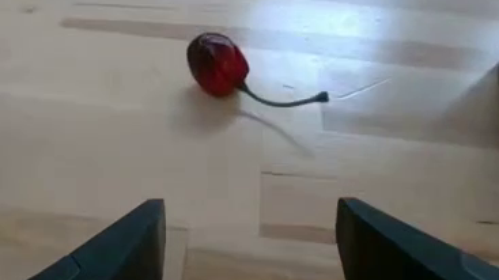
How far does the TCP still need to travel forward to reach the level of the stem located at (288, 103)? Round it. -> ~7 centimeters.
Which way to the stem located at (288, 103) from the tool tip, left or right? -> Right.
